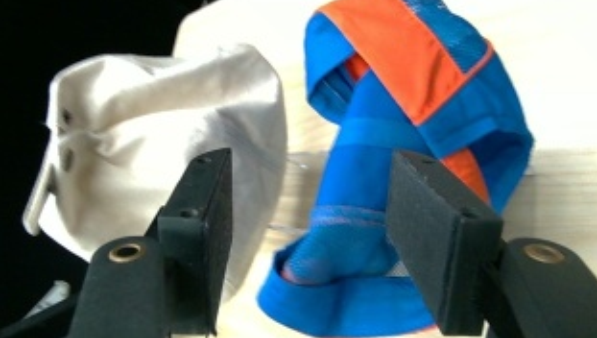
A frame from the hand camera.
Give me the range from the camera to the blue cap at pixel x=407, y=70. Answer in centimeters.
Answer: 20.0 centimeters
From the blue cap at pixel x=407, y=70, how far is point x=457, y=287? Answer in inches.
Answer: 5.6 inches
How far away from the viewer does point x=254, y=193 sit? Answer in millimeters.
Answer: 278 millimeters
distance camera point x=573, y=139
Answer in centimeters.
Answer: 28.2 centimeters
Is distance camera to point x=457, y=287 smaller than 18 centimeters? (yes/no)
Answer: yes
